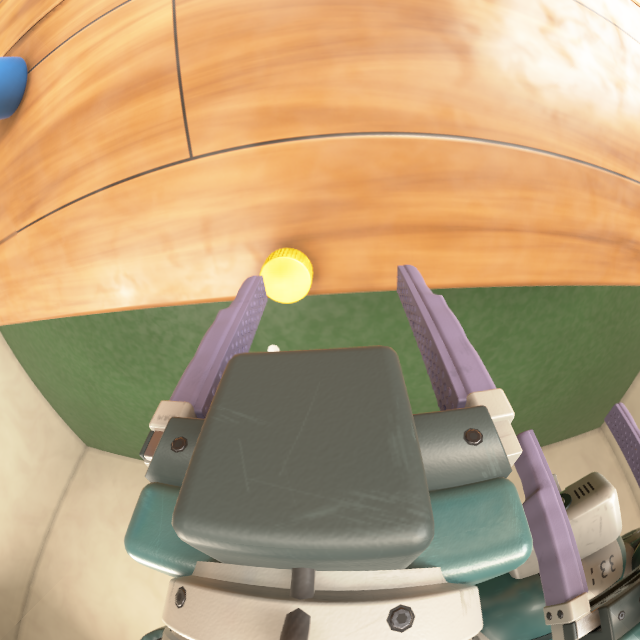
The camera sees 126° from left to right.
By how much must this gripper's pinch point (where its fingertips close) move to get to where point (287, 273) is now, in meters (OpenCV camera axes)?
(-0.026, -0.007, 0.013)

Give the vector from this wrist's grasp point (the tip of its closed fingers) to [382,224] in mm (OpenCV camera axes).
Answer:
(34, -39, 8)

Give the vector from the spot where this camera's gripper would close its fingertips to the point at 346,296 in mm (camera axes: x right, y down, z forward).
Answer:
(91, -65, 900)

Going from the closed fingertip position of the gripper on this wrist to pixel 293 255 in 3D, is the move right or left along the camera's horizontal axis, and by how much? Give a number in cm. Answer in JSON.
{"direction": "left", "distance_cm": 2.3}

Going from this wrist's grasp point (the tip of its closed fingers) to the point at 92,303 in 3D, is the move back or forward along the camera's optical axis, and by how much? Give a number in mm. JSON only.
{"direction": "forward", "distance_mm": 50}

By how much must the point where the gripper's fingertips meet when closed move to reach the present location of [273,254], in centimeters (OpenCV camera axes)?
(-3.6, -2.0, 1.4)

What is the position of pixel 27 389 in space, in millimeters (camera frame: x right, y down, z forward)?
(-2493, 592, 1536)

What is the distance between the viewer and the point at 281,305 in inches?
43.29

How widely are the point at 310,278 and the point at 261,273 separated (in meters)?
0.03

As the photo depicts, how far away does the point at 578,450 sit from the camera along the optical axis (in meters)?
1.64

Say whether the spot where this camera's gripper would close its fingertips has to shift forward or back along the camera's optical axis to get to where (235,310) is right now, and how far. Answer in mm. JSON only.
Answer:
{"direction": "back", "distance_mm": 36}

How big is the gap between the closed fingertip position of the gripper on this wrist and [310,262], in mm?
33

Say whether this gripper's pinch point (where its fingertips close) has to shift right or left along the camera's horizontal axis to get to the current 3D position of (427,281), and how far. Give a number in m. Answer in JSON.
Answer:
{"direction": "right", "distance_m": 0.070}

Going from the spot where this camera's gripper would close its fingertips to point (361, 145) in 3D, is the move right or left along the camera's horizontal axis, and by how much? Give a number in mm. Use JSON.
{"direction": "right", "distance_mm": 18}

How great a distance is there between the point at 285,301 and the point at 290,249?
0.03 metres

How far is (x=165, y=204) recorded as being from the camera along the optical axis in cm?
16.9

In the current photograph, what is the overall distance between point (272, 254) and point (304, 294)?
0.111 feet

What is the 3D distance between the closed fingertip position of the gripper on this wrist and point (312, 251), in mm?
33

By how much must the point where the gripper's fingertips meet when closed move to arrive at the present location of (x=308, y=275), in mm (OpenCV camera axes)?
(-13, -6, 13)

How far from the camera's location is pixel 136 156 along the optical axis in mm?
148
